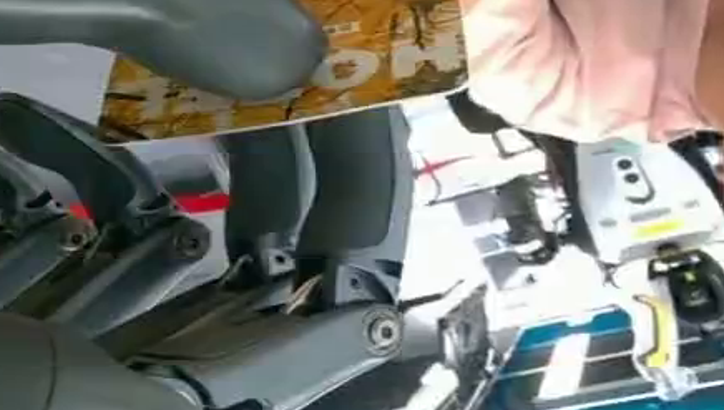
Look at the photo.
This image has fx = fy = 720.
<question>From where this photo was taken, how far away is pixel (620, 253), in cm? Round it. Just the number.</question>
<answer>107</answer>
<question>Need depth of pixel (621, 236) from the camera. Report lengths in cm. Round it. Just the number.</question>
<answer>107</answer>
<question>Guess how far pixel (605, 208) is from the lens. Report lengths in cm. Round it. Just the number.</question>
<answer>107</answer>
<question>So how far is pixel (621, 236) from pixel (678, 306), in cm? Round it. Just the number.</question>
<answer>14</answer>
